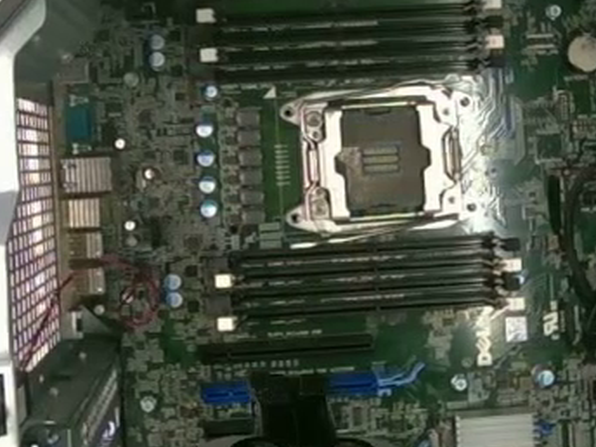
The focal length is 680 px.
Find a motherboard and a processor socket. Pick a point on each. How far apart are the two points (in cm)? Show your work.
Motherboard: pixel (310, 177), depth ≈ 35.6 cm
Processor socket: pixel (380, 148), depth ≈ 36.0 cm
Offset across the image ≈ 4.0 cm
Depth offset = 36.0 - 35.6 = 0.4 cm
Straight-line distance = √(offset across the image² + depth offset²) = √(4.0² + 0.4²) = 4.0 cm
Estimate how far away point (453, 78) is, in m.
0.36
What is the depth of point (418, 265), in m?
0.36
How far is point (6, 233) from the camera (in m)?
0.21
